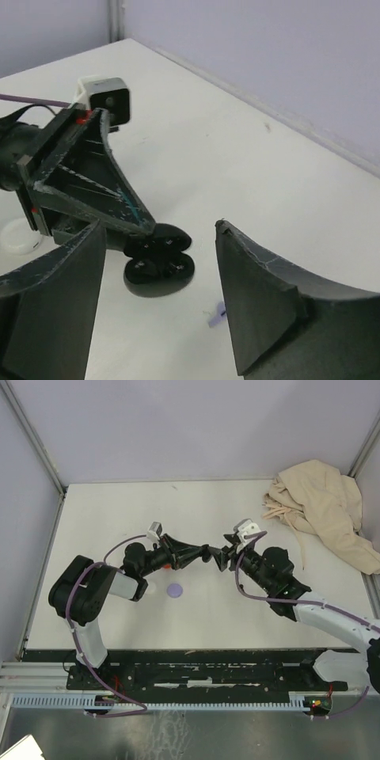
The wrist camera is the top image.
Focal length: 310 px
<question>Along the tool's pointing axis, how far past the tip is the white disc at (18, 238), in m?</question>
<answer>about 0.106 meters</answer>
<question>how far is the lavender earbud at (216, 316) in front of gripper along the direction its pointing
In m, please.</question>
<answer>about 0.026 meters</answer>
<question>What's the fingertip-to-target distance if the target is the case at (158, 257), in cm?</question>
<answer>about 6.3 centimeters</answer>
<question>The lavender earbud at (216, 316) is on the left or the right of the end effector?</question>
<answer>right</answer>
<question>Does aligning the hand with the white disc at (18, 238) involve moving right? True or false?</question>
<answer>false</answer>
